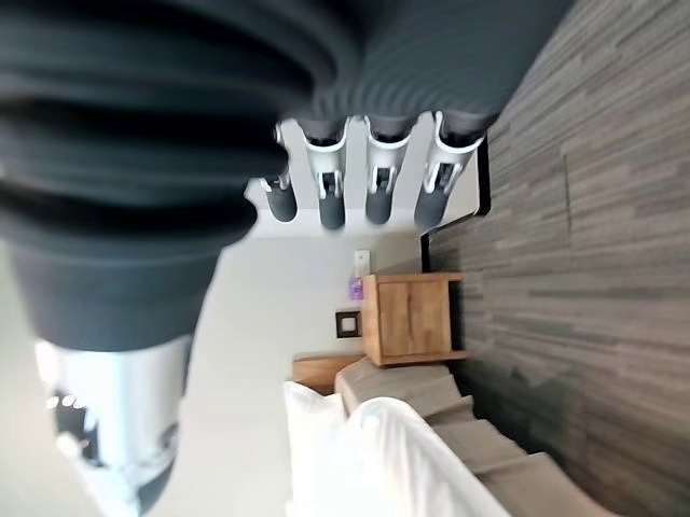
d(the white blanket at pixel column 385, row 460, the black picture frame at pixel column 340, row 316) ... 94.6 cm.
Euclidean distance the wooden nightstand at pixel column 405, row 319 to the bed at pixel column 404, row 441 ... 68.7 cm.
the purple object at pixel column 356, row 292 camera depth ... 164.0 cm.
